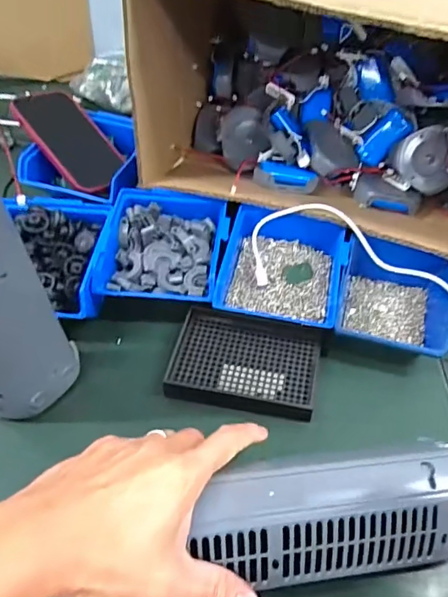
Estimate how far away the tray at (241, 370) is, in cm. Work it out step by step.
Opposite edges: (173, 350), (316, 375)
Physical size ≈ 13.8 cm
Apparent size = √((316 - 173)² + (375 - 350)²) = 145 px
Focal length ≈ 470 px
Depth = focal length × physical size / apparent size = 470 × 13.8 / 145 = 44.7 cm
